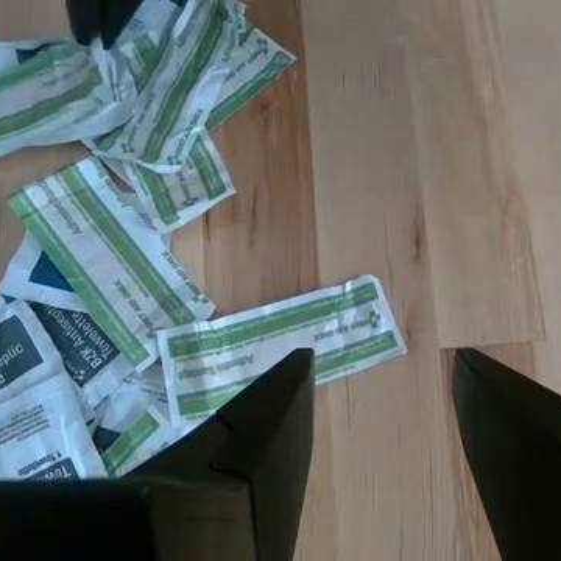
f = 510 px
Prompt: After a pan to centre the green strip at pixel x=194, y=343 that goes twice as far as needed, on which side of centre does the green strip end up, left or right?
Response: right

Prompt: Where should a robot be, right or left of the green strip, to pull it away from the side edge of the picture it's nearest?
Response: right

